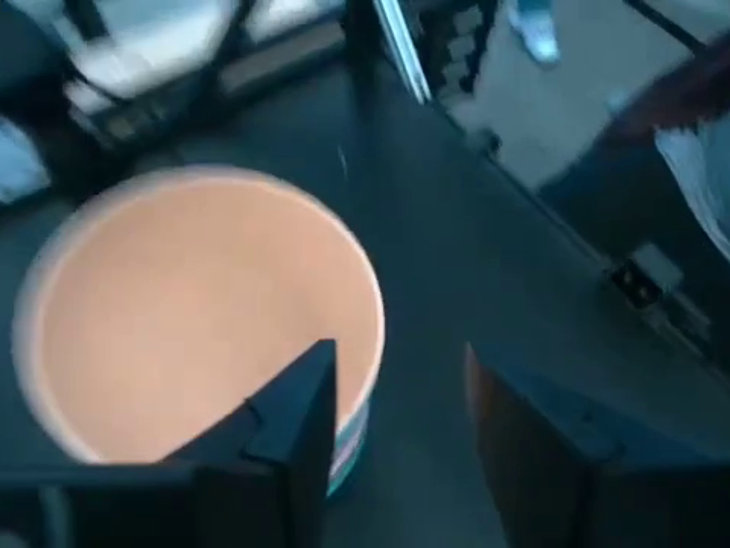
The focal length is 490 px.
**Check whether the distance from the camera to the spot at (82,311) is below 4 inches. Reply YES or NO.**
NO

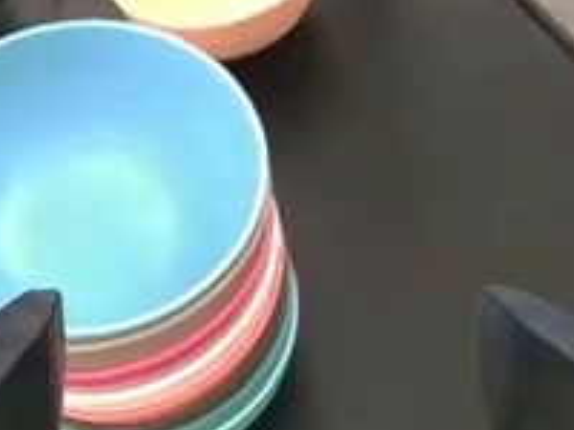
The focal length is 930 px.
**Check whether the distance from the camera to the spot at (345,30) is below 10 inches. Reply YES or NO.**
NO

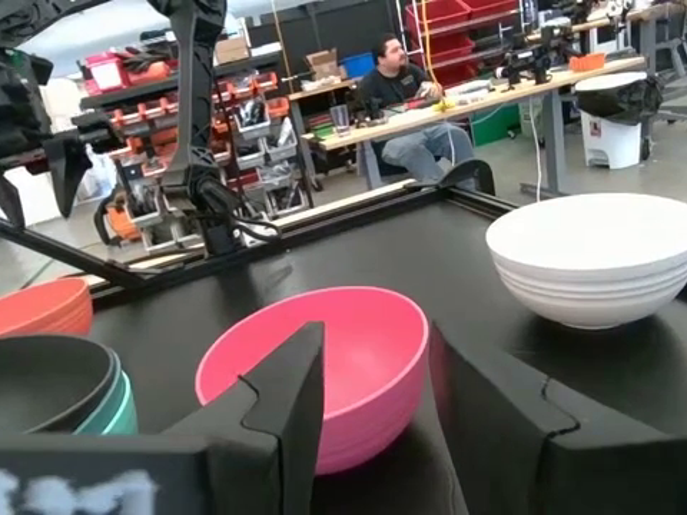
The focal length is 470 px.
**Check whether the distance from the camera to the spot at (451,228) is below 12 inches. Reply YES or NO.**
NO

